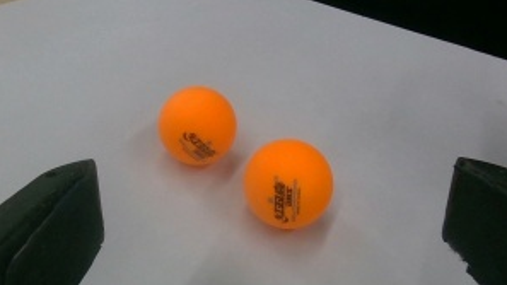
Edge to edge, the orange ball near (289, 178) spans 1.4 in.
